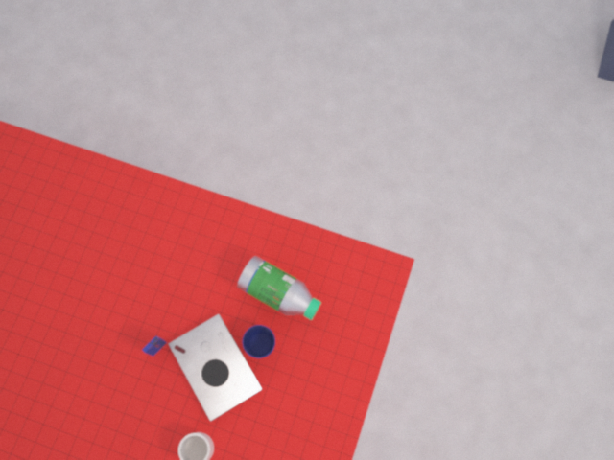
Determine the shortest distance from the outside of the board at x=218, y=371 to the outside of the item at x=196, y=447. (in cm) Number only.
2
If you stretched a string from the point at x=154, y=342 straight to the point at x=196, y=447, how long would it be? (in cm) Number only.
16
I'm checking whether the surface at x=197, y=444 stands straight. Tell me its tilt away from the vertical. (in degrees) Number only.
90
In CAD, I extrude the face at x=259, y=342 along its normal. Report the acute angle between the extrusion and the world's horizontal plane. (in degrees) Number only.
90
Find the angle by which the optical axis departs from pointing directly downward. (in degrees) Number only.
16
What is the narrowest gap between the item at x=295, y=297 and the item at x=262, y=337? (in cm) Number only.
3
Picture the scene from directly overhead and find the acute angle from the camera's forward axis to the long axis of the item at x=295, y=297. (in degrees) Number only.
60
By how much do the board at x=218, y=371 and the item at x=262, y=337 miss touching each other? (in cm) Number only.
1
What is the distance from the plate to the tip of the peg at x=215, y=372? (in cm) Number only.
1
